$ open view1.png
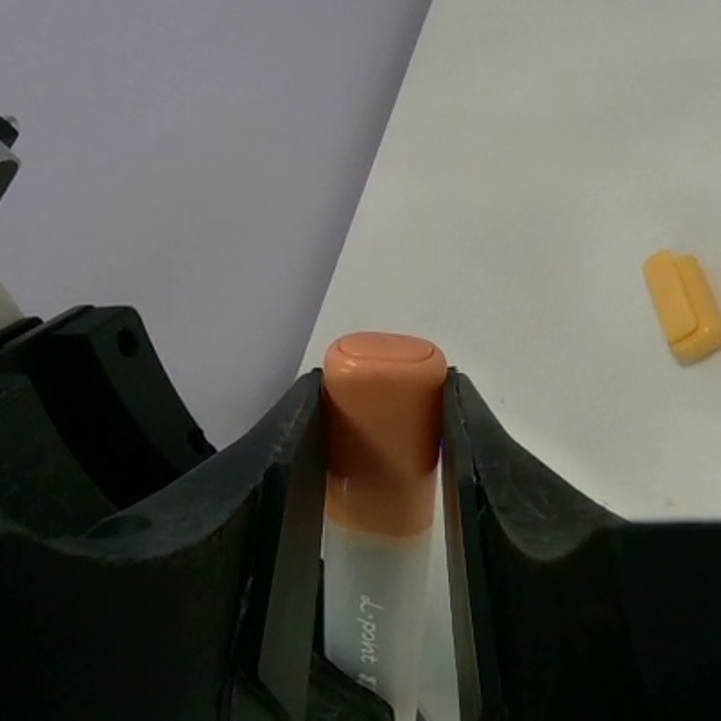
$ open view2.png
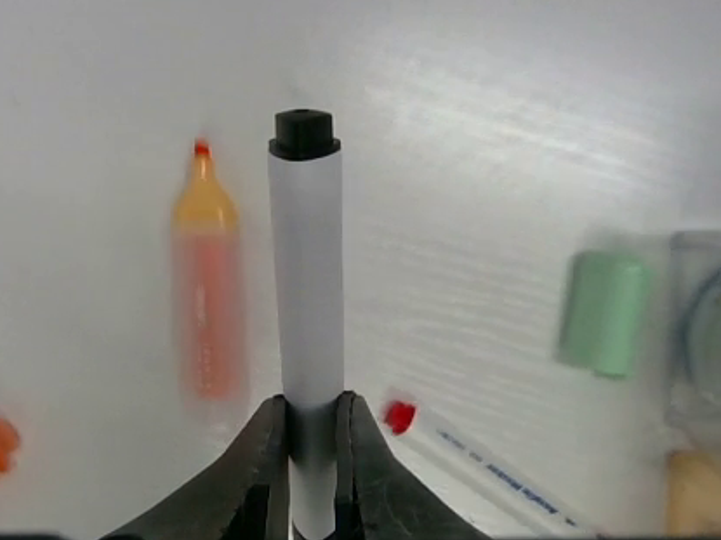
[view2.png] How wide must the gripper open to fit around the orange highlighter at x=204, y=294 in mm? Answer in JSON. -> {"value_mm": 23}
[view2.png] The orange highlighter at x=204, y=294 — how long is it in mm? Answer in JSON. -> {"value_mm": 86}
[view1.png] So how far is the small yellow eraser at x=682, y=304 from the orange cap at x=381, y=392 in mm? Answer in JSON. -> {"value_mm": 183}
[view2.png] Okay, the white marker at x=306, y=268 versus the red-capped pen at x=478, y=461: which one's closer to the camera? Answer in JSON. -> {"value": "white marker"}
